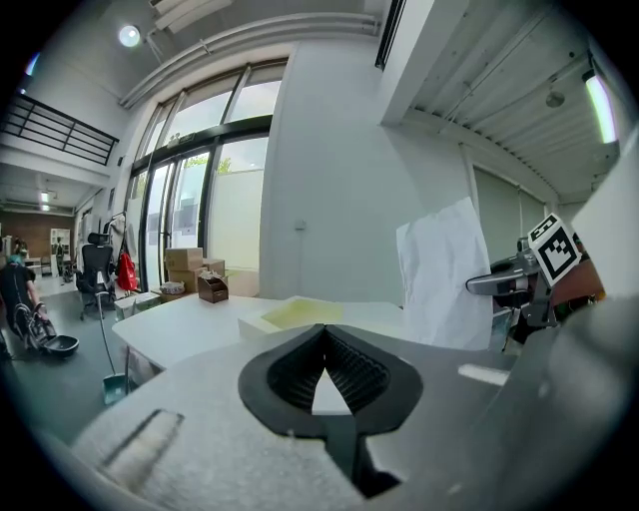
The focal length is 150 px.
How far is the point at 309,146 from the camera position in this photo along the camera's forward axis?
4.315 feet

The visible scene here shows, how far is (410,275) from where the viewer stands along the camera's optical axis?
0.309 metres

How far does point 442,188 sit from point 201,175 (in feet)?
10.086

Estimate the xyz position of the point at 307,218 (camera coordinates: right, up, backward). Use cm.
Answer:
(-12.8, 31.6, -133.2)

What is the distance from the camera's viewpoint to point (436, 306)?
0.841 ft

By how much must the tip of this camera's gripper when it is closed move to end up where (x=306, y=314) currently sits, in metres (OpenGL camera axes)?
(-0.073, -0.210, -0.502)

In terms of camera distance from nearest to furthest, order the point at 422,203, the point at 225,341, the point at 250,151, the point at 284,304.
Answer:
the point at 225,341 < the point at 284,304 < the point at 422,203 < the point at 250,151

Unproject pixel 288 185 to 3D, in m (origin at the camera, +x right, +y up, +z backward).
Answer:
(-0.312, 0.640, -1.332)

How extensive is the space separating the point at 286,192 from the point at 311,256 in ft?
2.134

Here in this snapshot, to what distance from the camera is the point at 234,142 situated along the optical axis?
5.501ft

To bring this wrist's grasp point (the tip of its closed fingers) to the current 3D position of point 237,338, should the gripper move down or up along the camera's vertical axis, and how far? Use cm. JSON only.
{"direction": "down", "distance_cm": 22.3}

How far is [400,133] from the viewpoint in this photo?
1273mm

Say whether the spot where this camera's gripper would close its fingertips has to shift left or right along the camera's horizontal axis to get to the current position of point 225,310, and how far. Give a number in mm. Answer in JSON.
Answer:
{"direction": "left", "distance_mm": 446}

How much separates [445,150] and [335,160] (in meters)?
1.353

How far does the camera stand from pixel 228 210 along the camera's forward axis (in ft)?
5.573

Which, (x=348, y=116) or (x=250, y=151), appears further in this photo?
(x=250, y=151)

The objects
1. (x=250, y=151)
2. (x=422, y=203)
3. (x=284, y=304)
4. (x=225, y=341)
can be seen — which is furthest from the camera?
(x=250, y=151)

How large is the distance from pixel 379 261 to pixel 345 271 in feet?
1.062

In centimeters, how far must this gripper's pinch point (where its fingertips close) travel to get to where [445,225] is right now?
30.6

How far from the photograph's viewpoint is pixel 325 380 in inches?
11.02

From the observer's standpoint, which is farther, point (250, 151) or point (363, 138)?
point (250, 151)

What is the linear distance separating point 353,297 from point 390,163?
136.1 cm

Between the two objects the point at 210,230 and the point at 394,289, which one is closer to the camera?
the point at 394,289

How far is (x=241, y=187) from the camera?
1681 mm

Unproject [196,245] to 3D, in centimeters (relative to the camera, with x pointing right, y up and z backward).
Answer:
(-170.2, 11.0, -171.2)

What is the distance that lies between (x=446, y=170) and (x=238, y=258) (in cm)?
264.4

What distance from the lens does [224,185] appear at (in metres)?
1.698
